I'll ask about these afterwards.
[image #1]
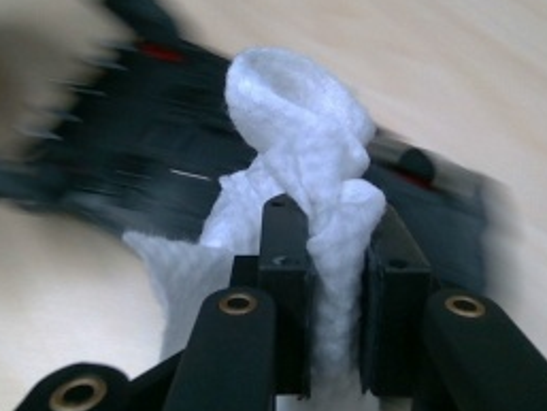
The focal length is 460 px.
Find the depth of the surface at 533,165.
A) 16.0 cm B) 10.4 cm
A)
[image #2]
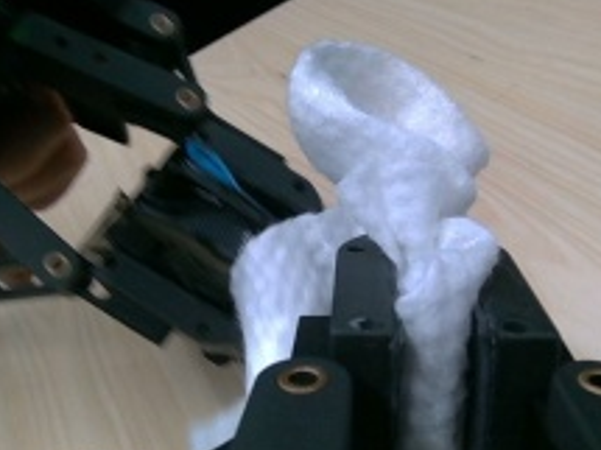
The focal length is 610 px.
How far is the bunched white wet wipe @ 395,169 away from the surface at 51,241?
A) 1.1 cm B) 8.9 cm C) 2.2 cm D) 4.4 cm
B)
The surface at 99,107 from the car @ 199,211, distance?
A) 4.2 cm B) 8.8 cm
A)
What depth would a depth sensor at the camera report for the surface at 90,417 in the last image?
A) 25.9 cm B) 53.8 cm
A)
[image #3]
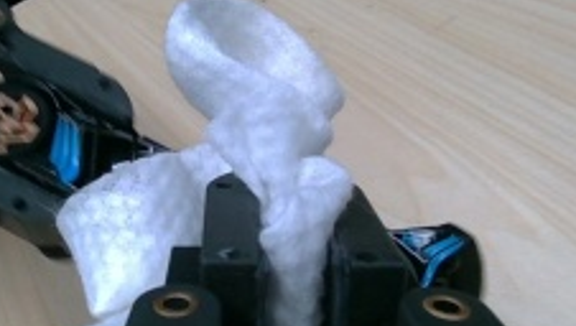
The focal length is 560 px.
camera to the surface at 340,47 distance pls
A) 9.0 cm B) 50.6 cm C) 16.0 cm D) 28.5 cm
D)
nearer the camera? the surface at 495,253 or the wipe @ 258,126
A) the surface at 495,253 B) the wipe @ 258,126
B)
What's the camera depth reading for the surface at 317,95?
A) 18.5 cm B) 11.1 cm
B)
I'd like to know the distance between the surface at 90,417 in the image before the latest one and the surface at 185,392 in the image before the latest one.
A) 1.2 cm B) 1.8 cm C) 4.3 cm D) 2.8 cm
C)
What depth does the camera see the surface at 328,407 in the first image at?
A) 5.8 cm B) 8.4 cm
B)
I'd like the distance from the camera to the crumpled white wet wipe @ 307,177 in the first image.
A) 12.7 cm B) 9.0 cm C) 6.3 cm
B)
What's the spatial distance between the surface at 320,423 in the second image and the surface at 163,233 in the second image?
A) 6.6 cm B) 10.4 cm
B)
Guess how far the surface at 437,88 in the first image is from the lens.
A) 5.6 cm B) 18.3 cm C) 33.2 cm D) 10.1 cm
B)
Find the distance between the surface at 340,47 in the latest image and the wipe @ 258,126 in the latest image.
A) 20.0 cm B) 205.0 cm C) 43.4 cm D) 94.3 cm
A)
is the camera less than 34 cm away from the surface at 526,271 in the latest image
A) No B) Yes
B)
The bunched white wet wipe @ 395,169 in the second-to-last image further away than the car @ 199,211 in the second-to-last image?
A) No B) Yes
A)
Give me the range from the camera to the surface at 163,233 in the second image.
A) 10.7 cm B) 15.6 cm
B)
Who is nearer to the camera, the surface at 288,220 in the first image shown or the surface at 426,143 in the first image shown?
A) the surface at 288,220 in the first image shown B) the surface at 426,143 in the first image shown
A)
